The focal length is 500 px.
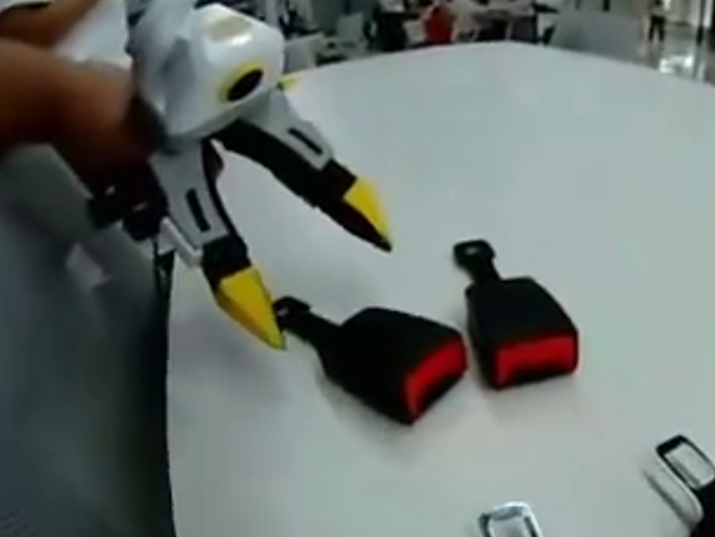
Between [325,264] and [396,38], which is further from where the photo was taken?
[396,38]

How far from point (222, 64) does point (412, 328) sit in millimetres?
173

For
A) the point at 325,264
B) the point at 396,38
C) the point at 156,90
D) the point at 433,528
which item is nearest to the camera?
the point at 433,528

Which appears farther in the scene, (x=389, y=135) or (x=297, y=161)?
(x=389, y=135)

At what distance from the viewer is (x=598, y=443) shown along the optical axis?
0.208 meters

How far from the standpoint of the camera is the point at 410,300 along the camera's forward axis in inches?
13.46

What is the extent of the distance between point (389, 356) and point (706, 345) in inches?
7.64

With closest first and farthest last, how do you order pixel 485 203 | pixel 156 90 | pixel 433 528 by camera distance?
pixel 433 528 < pixel 156 90 < pixel 485 203

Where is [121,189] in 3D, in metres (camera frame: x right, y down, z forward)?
(-0.148, -0.054, 0.284)

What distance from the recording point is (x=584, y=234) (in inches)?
14.97

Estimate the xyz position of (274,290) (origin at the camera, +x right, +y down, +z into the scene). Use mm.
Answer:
(-66, 15, 389)

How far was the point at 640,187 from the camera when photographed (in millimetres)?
451

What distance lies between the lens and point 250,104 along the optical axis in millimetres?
285

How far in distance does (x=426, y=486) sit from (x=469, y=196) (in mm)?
322

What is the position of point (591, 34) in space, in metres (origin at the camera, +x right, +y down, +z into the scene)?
(0.746, -0.883, 1.523)

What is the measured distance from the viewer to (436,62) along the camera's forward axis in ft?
4.325

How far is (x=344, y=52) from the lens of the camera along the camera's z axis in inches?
188.52

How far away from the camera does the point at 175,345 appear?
359mm

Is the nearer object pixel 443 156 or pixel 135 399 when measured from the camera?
pixel 135 399

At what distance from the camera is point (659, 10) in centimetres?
420.7

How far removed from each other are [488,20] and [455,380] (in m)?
5.008

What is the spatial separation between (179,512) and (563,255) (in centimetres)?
31.2

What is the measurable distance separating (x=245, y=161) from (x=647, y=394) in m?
0.639
